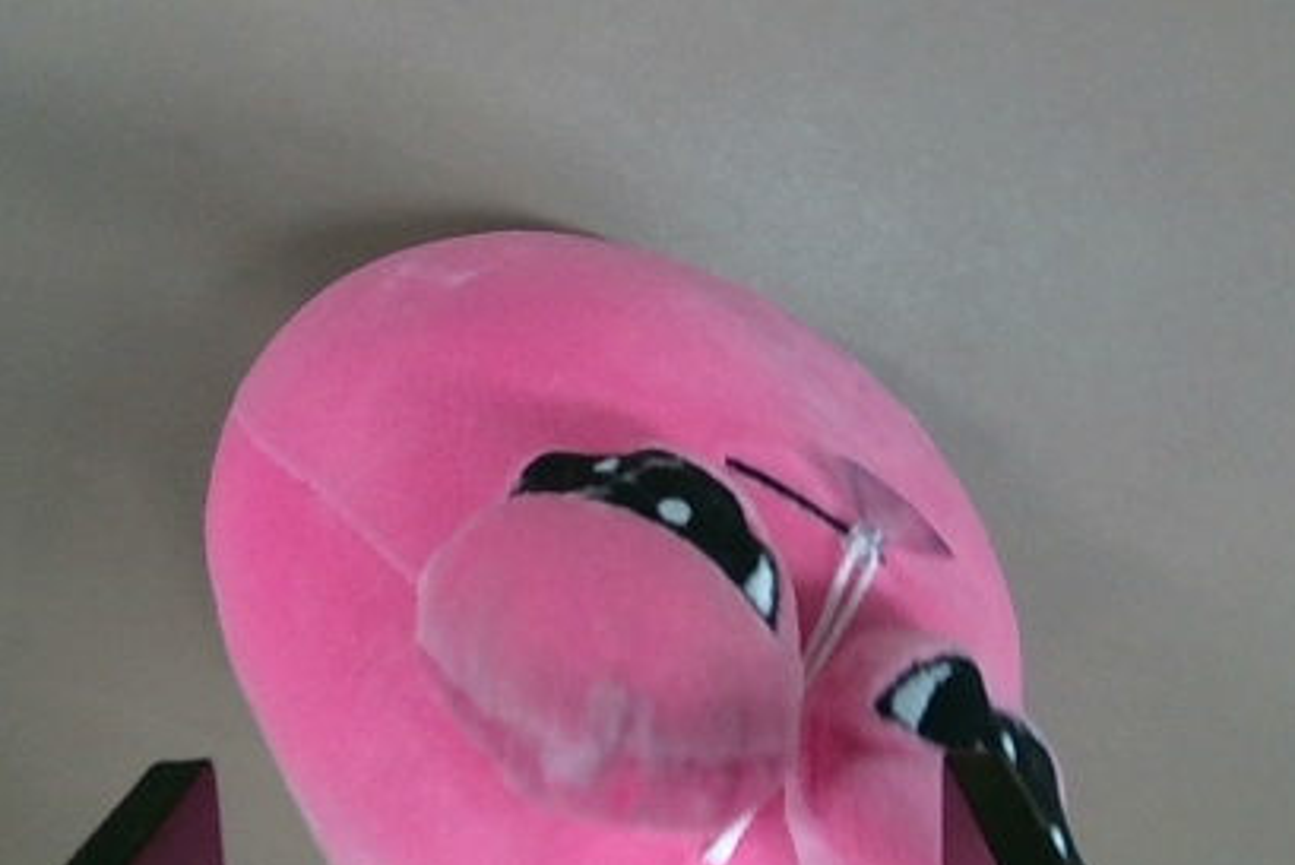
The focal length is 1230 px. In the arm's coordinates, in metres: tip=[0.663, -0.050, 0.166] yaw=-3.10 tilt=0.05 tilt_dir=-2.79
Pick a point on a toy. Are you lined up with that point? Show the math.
Toy: at (615, 613)
Going straight down, the gripper lands at: (582, 777)
Error right in the image: about 0.005 m
Error up in the image: about 0.022 m
Image right, in the arm's axes = (cos(yaw), sin(yaw)) = (cos(-3.10), sin(-3.10)) = (-0.999, -0.042)
Image up, in the arm's axes = (-sin(yaw), cos(yaw)) = (0.042, -0.999)
Move = error right * image right + error up * image up = 0.005 * (-0.999, -0.042) + 0.022 * (0.042, -0.999) = (-0.004, -0.022) m
Target = tip + move = (0.663, -0.050) + (-0.004, -0.022) = (0.659, -0.072) m
Length of the move = sqrt((-0.004)^2 + (-0.022)^2) = 0.022 m
Lined up (within 0.02 m)? 0.022 >= 0.02, so no
